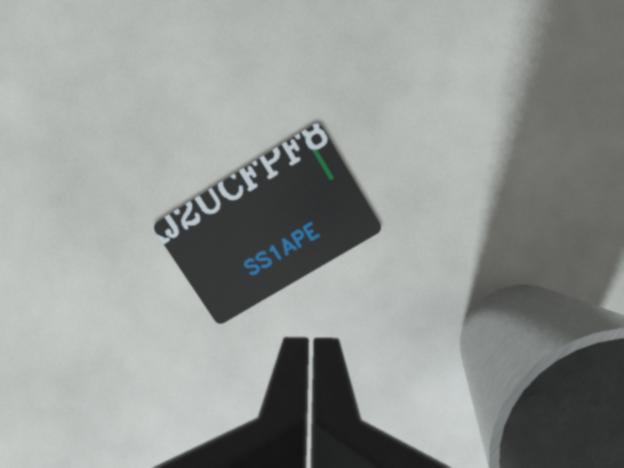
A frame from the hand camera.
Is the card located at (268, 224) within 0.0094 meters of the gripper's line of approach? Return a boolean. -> False
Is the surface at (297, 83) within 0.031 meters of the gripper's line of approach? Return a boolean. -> False
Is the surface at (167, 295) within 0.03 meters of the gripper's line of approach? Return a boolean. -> False
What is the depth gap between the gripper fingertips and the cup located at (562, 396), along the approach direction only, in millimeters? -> 110 millimeters.
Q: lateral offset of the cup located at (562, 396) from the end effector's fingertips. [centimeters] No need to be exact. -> Right by 11 centimeters.
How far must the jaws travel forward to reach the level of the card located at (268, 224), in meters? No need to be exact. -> 0.12 meters.
